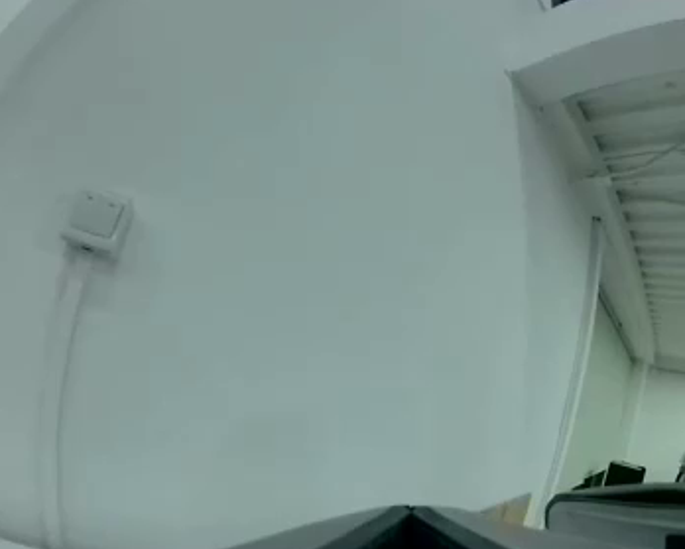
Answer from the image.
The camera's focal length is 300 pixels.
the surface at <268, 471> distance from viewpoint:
46 centimeters
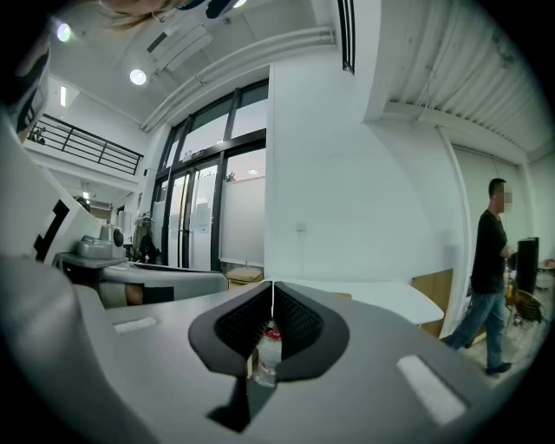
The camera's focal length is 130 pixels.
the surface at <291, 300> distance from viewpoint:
9 centimeters
